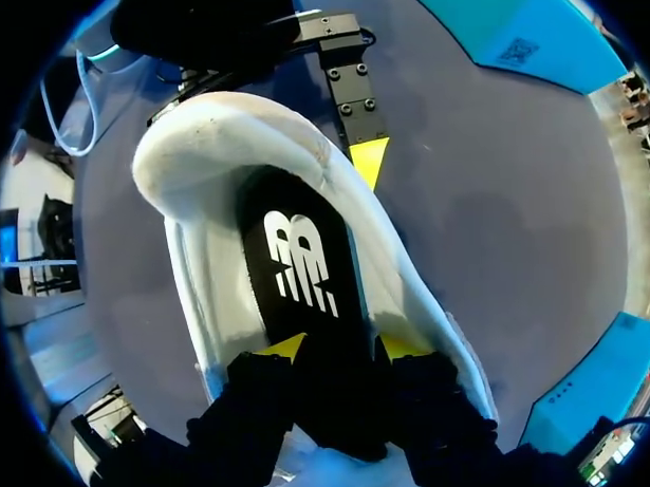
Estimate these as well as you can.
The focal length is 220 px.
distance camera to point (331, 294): 108 millimetres
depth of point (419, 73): 137 millimetres
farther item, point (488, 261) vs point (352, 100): Point (488, 261)
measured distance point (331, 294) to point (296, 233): 34 millimetres
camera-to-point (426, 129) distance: 139 millimetres
